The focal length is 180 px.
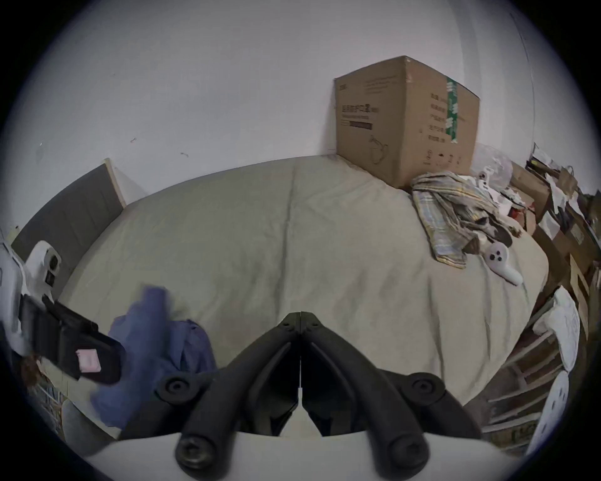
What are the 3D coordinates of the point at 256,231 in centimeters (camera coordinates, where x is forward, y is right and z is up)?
(40.8, -10.2, 2.1)

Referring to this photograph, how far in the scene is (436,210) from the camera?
0.402m

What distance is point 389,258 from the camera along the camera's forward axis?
313 mm

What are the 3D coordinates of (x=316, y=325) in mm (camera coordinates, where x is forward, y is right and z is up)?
(86, 8, -44)

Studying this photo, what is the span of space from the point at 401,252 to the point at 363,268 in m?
0.098

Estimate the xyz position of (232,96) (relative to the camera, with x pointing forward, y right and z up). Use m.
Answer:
(0.706, -0.366, 0.780)

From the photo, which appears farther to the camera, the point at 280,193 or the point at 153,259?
the point at 280,193

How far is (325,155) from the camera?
1001 millimetres

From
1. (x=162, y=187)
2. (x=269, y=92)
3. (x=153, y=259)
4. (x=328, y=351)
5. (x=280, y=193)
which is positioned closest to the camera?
(x=328, y=351)

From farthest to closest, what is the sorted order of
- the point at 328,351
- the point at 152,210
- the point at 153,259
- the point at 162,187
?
the point at 162,187, the point at 152,210, the point at 153,259, the point at 328,351

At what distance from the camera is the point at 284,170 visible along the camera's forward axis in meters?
0.777

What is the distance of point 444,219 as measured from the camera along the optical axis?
367 millimetres

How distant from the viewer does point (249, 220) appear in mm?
450

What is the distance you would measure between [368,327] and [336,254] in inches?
5.94

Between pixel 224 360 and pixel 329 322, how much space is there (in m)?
0.152

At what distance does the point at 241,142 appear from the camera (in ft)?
2.885

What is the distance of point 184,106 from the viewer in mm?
655

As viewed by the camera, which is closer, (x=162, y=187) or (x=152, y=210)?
(x=152, y=210)

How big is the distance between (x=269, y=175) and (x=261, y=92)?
52.3 cm

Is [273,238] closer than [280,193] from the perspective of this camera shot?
Yes

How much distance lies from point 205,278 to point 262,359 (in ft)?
0.971

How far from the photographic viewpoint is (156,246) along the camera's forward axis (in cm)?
39.9

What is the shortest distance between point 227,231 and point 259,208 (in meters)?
0.125
